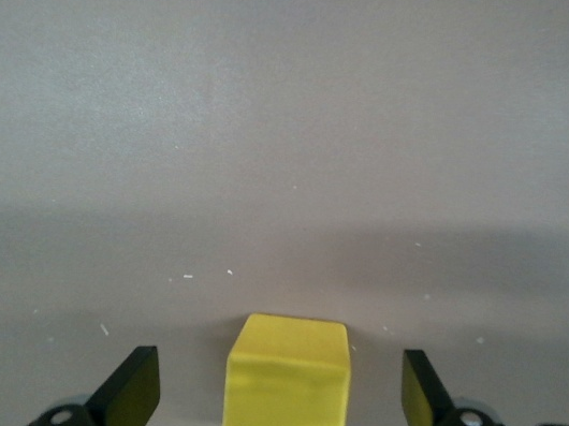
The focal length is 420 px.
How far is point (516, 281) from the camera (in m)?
0.20
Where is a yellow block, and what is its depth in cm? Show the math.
Location: (289, 363)
Edges: (225, 387), (348, 396)
Apparent size = sqrt((348 - 225)**2 + (396 - 387)**2) = 123 px
True size ~ 4.8 cm
Distance = focal length * true size / apparent size = 420 * 4.8 / 123 = 16.4 cm
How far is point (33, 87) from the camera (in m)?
0.20
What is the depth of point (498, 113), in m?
0.19
